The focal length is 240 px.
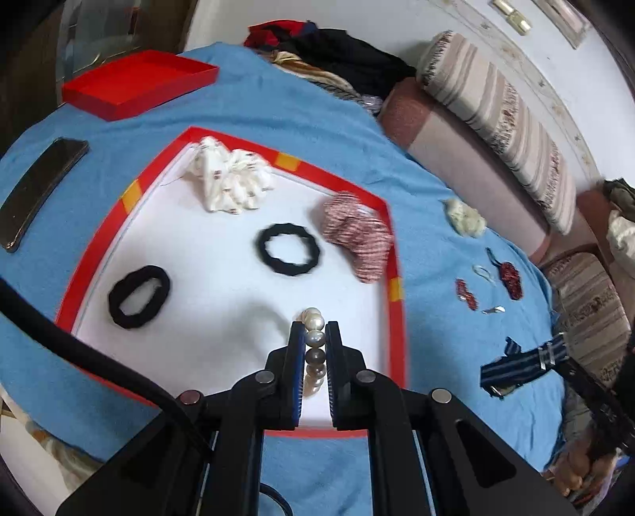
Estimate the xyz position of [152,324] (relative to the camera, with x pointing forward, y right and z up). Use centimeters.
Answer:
(13.7, -11.3, -4.1)

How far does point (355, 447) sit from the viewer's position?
15.7cm

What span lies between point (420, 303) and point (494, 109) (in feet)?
1.867

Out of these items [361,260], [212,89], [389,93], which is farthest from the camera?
[389,93]

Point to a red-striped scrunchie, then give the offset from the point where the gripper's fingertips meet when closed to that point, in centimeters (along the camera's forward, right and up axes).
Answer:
[357, 234], offset (10.3, 4.1, 6.4)

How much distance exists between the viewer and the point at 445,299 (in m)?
0.305

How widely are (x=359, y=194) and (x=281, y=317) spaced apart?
18.4 cm

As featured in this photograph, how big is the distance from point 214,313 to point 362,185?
27.8 cm

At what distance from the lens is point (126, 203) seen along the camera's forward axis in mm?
149

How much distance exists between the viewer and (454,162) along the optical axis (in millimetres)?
541

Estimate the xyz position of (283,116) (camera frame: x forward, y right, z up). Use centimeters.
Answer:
(33.9, -5.2, 24.0)

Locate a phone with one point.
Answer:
[40,191]

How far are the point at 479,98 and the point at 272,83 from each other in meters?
0.497

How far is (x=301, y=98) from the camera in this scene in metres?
0.411

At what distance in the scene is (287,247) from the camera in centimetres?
21.9

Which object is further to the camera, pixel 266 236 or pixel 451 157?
pixel 451 157

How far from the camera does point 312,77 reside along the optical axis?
0.469 metres

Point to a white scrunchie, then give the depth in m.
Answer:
(230, 179), 0.198 m

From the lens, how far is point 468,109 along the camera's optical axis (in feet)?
1.358

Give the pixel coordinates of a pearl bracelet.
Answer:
(314, 339)

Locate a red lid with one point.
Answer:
(139,83)

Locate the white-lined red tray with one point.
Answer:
[397, 318]

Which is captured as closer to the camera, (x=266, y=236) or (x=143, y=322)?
(x=143, y=322)
